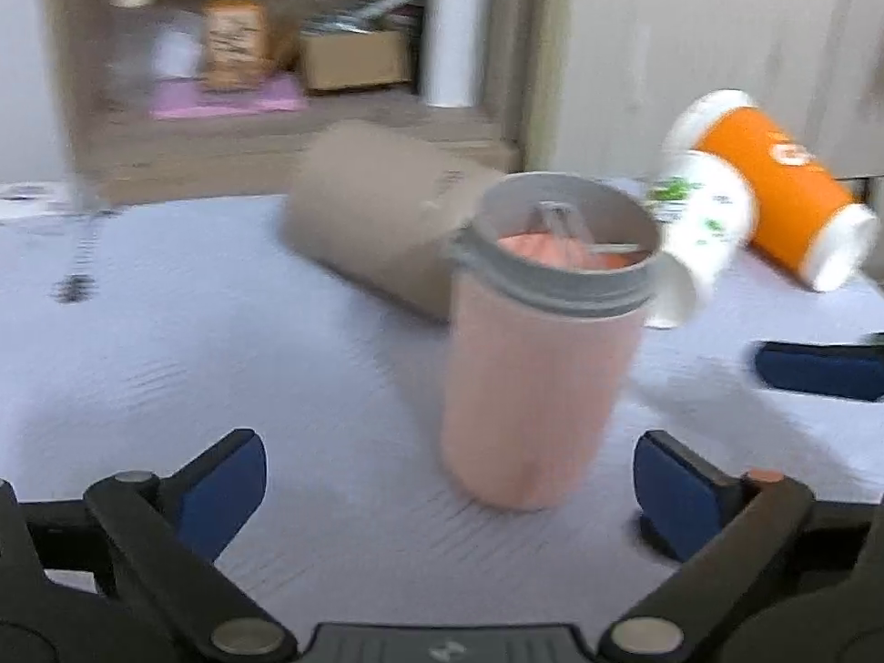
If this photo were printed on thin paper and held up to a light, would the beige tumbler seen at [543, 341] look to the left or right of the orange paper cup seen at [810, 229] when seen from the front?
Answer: Left.
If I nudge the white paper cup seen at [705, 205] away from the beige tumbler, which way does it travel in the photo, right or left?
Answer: Right.
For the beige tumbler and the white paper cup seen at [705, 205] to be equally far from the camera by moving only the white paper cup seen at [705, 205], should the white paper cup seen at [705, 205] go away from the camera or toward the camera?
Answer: Toward the camera.
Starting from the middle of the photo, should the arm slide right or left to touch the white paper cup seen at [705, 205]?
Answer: Right.
